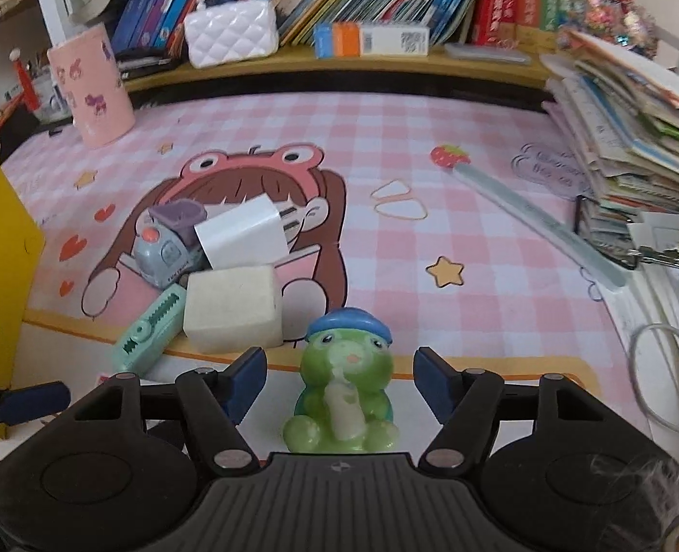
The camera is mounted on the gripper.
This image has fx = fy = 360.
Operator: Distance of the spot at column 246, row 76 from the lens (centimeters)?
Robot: The spot at column 246, row 76 sits about 44.2 centimeters away.
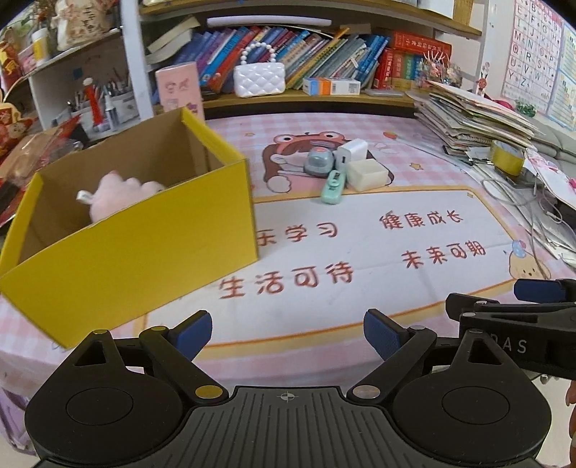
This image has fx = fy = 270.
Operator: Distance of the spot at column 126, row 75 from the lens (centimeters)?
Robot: The spot at column 126, row 75 sits about 63.2 centimeters away.
